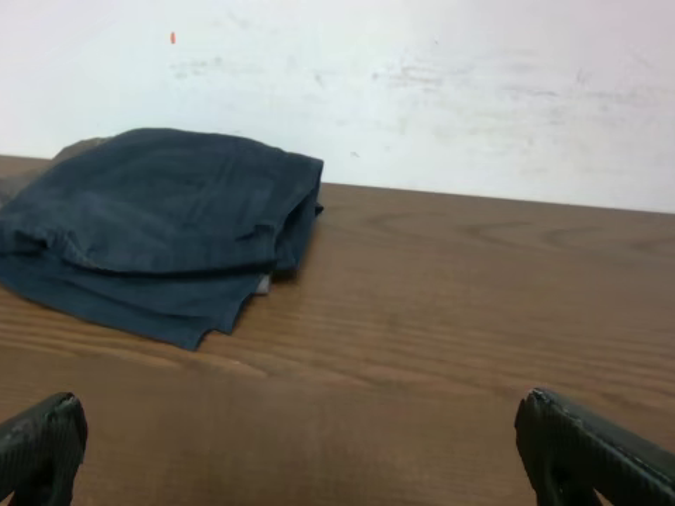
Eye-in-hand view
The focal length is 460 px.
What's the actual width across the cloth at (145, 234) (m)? 0.245 m
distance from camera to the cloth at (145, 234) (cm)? 36.7 cm
